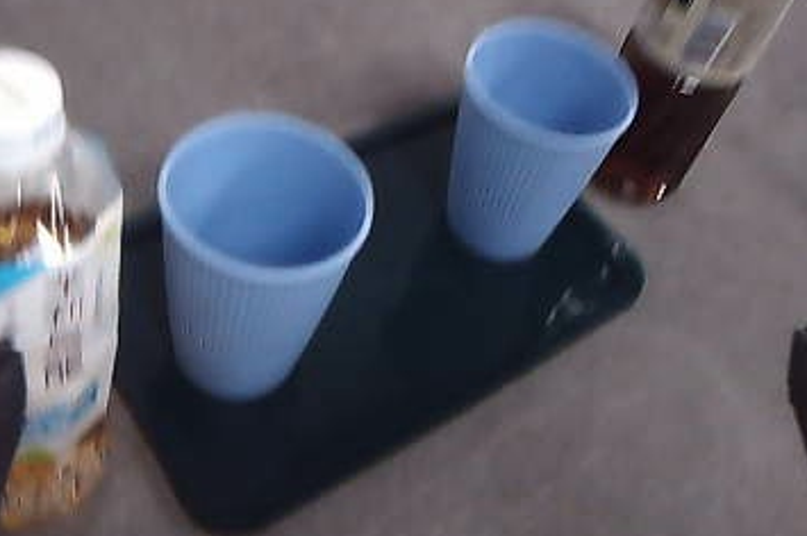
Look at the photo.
Horizontal centring requires the white cap at (x=1, y=91) to move toward the right.
Toward the tray at (x=430, y=325), the white cap at (x=1, y=91) must move in the image in this vertical direction: down.
If the white cap at (x=1, y=91) were picked up and set down at the tray at (x=430, y=325), it would have traveled across the image to the right.
the white cap at (x=1, y=91) is the destination; in depth from the camera, the tray at (x=430, y=325) goes closer
